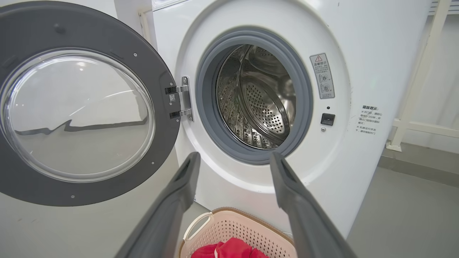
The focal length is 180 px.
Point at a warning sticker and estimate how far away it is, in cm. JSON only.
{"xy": [319, 61], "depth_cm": 30.6}
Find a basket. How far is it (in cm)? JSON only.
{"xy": [228, 224], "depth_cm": 53.6}
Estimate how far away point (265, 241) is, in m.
0.47
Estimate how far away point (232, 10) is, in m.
0.36
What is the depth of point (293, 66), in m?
0.33
